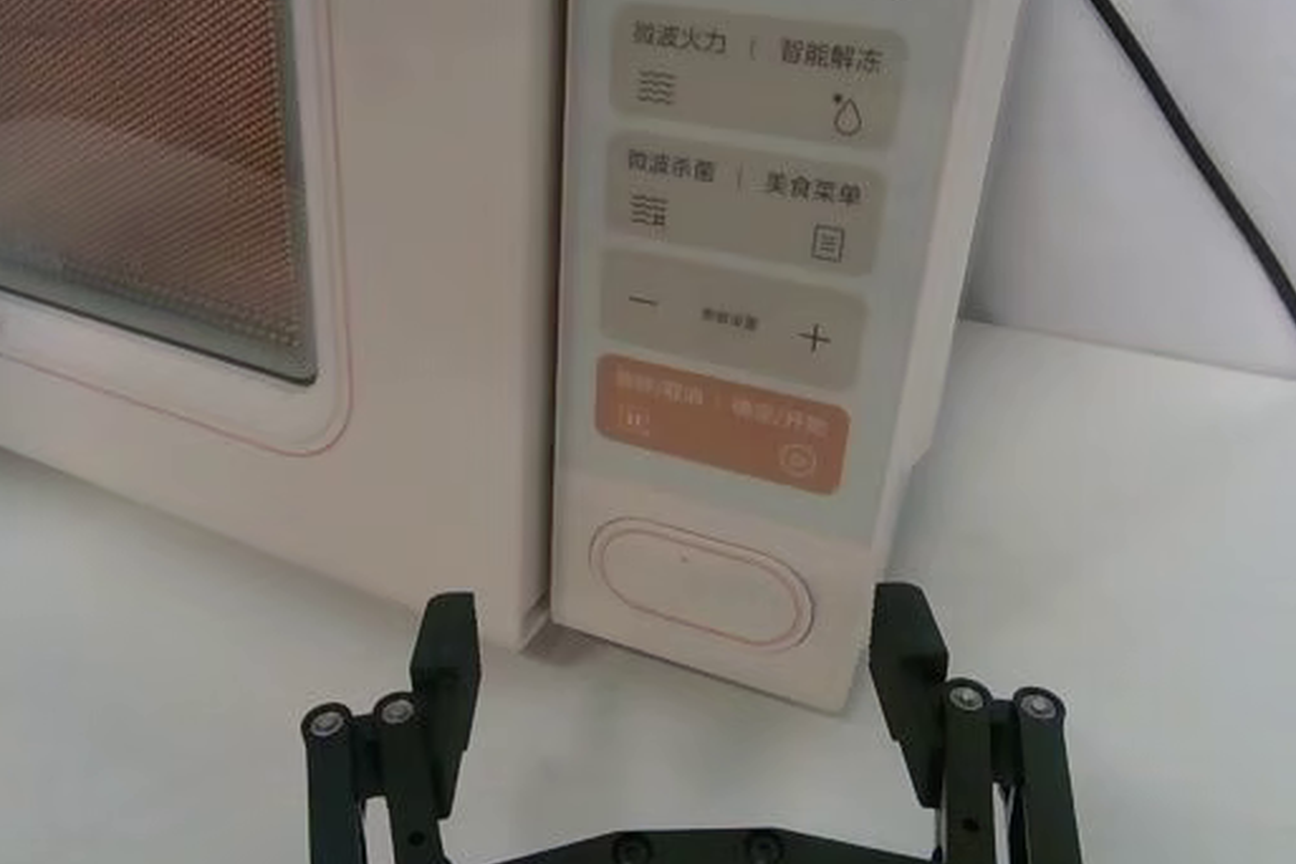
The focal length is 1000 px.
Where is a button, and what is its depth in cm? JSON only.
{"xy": [688, 579], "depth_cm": 24.6}
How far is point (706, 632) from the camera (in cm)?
25.1
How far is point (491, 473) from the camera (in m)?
0.259
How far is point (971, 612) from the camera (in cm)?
30.4
